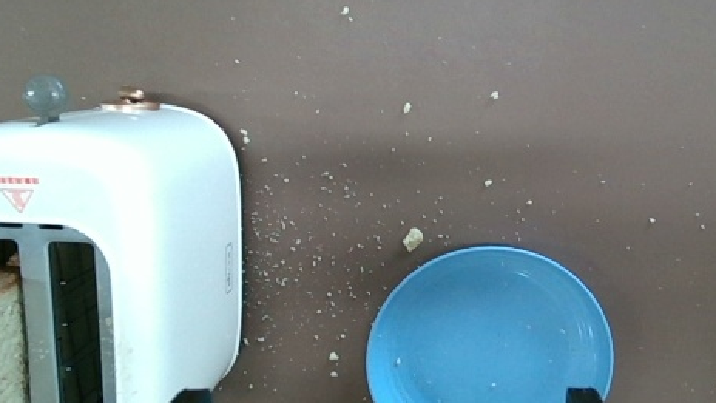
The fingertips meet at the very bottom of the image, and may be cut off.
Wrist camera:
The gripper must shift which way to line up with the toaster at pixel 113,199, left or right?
left

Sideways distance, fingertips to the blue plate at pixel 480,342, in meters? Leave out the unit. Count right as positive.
0.052

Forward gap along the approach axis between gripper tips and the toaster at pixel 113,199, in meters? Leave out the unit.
0.153

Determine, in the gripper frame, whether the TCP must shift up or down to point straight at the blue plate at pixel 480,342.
down

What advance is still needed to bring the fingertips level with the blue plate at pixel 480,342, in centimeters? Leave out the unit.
32.3

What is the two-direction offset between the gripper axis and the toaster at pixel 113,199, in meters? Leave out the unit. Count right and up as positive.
(-0.157, 0.036)

